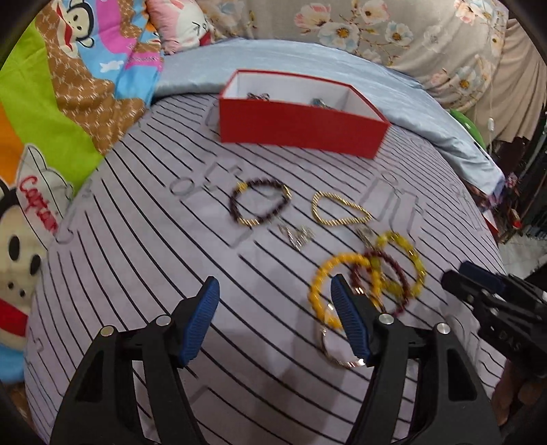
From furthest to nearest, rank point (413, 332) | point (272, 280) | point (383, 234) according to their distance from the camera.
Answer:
point (383, 234) > point (272, 280) > point (413, 332)

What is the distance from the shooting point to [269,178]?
226mm

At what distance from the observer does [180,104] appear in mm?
331

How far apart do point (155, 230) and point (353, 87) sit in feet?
1.344

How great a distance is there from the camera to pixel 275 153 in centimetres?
25.6

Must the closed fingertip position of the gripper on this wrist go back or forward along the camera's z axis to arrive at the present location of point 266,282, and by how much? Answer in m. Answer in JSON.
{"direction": "forward", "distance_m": 0.028}

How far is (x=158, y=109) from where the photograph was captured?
0.318 meters

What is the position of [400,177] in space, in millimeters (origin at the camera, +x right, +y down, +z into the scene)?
(187, -66, 264)

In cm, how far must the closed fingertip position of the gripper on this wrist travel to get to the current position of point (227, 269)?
4.7

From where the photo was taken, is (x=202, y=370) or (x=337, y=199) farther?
(x=337, y=199)

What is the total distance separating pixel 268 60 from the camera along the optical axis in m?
0.495

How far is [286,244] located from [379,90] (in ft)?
2.009

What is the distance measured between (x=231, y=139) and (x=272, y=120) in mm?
60

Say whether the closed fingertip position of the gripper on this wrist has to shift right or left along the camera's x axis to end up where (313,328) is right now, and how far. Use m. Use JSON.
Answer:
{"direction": "right", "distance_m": 0.030}

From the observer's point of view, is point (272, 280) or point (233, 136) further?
point (233, 136)

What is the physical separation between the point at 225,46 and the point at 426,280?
1.033 meters

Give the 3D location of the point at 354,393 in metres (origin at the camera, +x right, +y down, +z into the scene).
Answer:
(0.060, 0.127, 0.108)

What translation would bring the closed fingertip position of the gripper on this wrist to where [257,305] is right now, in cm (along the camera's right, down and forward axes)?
(-1.1, 2.7, 1.6)

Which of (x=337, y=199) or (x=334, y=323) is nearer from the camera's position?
(x=334, y=323)

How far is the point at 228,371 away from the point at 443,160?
55.5 centimetres

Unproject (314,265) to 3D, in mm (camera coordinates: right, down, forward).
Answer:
(34, 36, 172)

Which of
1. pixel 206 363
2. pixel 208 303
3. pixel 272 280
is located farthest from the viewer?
pixel 272 280

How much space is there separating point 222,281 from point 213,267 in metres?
0.014

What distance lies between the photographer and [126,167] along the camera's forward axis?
21.3cm

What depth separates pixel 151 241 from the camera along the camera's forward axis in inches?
6.44

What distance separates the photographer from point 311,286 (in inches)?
6.18

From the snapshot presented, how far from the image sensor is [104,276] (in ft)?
0.444
